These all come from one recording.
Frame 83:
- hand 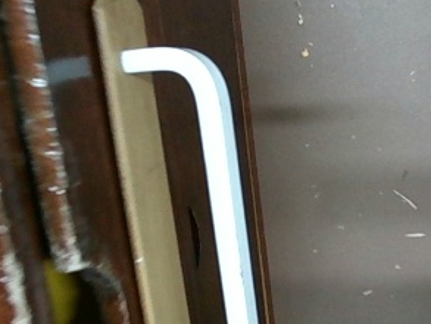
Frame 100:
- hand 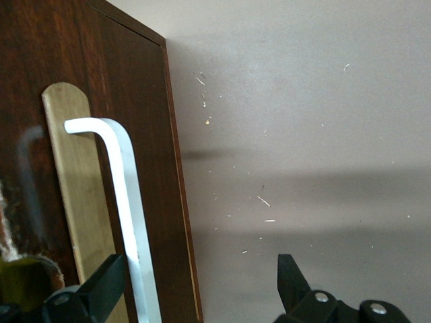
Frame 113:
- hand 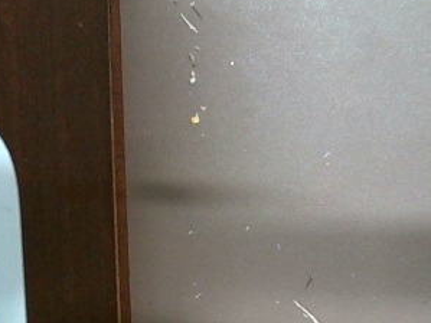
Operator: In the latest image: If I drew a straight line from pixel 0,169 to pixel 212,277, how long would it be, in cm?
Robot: 16.0 cm.
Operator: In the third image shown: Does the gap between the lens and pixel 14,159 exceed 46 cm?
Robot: Nope.
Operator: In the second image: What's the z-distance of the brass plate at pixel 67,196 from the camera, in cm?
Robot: 13.6 cm.
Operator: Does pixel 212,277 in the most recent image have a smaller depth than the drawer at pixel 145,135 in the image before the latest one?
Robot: Nope.
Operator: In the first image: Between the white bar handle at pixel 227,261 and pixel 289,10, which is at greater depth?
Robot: Pixel 289,10.
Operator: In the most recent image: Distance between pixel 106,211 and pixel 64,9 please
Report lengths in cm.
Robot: 8.9 cm.
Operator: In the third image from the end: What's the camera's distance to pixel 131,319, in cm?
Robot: 18.8 cm.
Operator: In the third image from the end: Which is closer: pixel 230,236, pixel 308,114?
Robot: Pixel 230,236.
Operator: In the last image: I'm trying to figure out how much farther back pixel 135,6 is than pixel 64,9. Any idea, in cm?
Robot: 4.8 cm.
